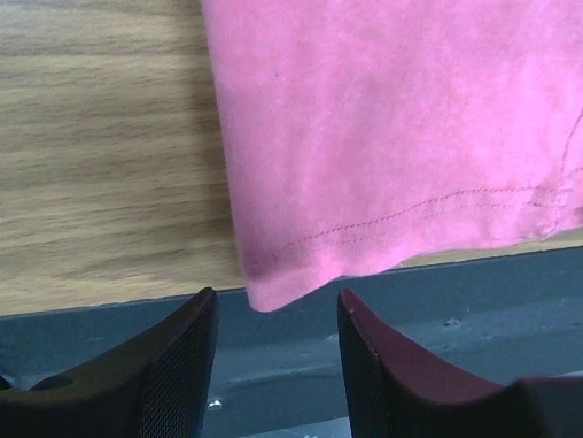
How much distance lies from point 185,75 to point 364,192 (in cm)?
6.4

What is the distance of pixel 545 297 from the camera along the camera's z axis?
0.233m

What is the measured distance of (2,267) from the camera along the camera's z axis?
145 millimetres

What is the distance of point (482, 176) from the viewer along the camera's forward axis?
0.493 feet

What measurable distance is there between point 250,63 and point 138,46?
0.091 feet

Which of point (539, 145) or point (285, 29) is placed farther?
point (539, 145)

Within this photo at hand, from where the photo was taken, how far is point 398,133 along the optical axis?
135 mm

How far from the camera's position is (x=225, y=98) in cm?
11.8

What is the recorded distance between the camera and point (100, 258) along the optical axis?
151 mm

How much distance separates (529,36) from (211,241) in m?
0.116

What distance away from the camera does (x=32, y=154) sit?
0.123 meters

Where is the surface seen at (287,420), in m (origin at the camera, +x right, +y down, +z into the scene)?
(-0.002, 0.119, 0.259)

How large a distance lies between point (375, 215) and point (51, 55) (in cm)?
10.2

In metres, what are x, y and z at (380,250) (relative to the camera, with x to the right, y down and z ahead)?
(0.031, 0.011, 0.155)

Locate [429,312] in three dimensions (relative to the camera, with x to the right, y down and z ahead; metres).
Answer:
(0.068, 0.046, 0.218)

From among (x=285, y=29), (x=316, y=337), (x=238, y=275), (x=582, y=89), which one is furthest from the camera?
(x=316, y=337)

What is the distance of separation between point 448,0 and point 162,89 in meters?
0.077

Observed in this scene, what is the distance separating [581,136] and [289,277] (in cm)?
11.1

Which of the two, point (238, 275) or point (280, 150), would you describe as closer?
point (280, 150)

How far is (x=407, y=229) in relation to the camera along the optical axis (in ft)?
0.504

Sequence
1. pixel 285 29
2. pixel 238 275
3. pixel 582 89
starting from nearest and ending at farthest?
1. pixel 285 29
2. pixel 582 89
3. pixel 238 275

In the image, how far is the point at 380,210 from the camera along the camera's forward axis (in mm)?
149

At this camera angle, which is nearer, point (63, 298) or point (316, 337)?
point (63, 298)
